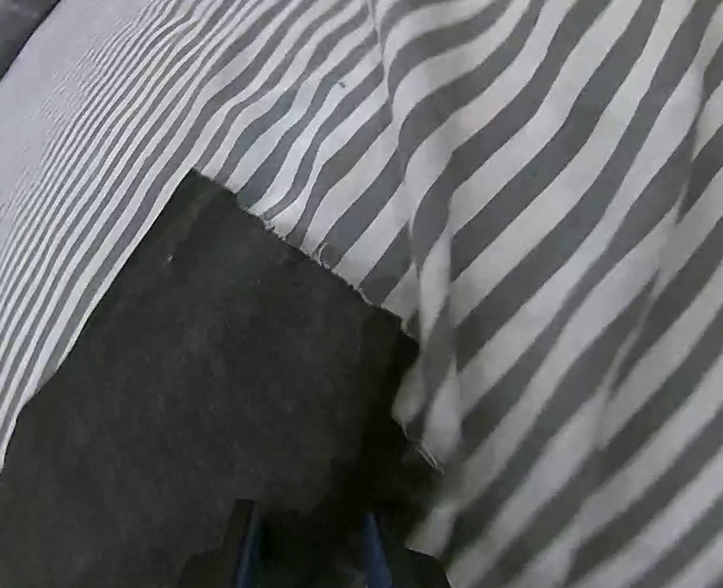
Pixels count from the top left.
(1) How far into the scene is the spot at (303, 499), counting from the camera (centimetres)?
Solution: The depth is 10.4 centimetres.
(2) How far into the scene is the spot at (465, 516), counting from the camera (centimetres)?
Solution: Estimated at 9.4 centimetres.
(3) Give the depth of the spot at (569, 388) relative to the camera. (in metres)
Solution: About 0.094 metres from the camera.
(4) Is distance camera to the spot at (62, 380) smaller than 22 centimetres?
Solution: Yep
